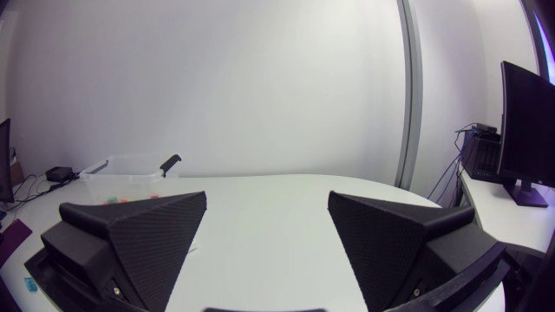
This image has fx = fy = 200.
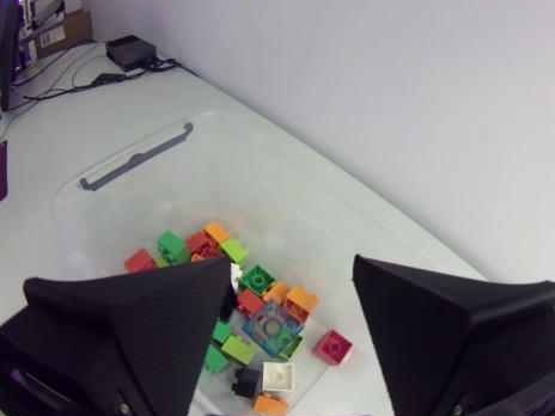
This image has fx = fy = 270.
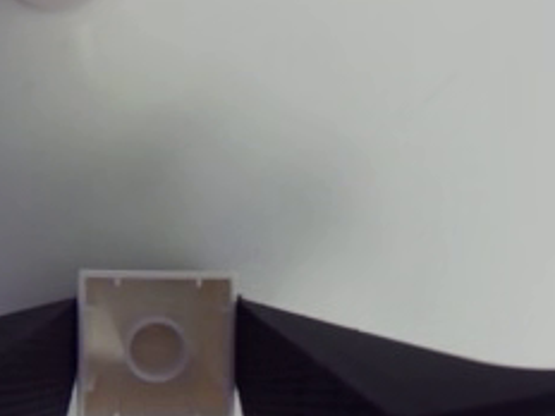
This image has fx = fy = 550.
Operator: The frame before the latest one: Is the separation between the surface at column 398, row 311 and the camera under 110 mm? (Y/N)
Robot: Y
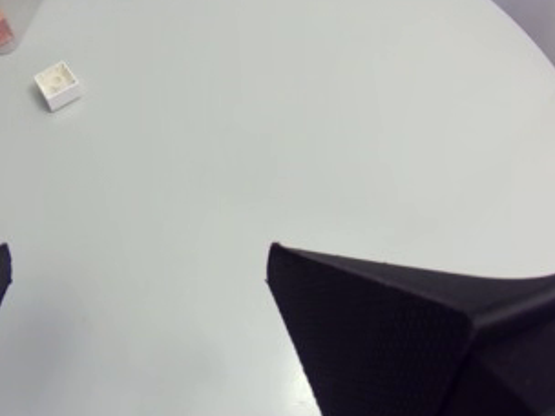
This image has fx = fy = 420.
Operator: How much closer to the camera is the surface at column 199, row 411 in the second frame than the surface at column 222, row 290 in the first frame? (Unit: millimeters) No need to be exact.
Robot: 57 mm
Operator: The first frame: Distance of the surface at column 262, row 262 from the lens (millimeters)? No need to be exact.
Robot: 360 mm
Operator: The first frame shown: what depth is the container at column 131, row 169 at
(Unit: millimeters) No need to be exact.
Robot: 516 mm
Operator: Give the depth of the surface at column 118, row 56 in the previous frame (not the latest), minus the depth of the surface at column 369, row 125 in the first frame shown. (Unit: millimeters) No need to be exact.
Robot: -672 mm
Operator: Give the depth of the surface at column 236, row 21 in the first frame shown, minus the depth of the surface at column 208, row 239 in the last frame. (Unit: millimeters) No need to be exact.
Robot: 339 mm
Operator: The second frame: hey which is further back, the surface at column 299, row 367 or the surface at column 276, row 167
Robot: the surface at column 299, row 367
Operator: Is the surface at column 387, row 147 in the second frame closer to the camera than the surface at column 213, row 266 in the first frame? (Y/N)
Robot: N
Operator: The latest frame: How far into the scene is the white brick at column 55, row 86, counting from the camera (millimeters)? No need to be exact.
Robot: 310 mm
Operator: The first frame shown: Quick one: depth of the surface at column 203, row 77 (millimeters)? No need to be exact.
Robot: 708 mm
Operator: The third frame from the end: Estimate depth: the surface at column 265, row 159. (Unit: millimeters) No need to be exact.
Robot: 240 mm
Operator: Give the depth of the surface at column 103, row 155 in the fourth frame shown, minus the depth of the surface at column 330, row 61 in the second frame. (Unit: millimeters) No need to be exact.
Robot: -85 mm
